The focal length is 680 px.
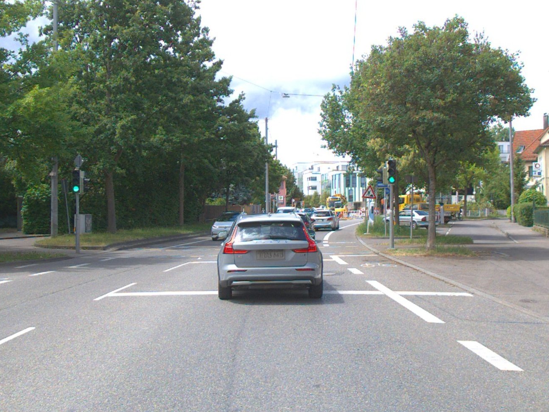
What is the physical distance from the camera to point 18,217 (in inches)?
1977

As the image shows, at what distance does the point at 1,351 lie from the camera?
7770mm

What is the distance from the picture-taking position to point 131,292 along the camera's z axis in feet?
44.2

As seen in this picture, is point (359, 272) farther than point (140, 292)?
Yes

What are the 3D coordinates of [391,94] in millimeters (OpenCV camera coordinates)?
(3639, -3294, 21281)

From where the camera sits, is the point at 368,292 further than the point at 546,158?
No

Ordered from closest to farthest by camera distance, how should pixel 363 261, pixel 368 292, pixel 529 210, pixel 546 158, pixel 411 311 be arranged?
pixel 411 311 < pixel 368 292 < pixel 363 261 < pixel 529 210 < pixel 546 158

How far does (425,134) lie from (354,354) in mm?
15017

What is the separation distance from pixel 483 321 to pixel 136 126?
2415 centimetres

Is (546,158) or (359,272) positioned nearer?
(359,272)

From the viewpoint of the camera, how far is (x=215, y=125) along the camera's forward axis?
148 feet

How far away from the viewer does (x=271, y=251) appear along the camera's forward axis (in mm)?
11083

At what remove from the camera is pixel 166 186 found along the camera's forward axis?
176ft

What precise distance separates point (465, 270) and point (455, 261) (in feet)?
8.84

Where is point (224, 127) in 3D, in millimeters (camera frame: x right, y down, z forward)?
(-3244, -4883, 44165)

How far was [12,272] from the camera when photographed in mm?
19442

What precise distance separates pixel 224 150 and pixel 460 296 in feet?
118

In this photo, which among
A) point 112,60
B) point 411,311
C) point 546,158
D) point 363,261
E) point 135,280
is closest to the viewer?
point 411,311

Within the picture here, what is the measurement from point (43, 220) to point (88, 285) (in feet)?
89.1

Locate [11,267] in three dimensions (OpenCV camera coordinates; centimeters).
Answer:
(-832, 186, 2124)

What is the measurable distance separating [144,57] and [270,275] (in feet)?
73.2

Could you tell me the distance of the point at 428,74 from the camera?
2047cm

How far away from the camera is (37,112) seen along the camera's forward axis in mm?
21338
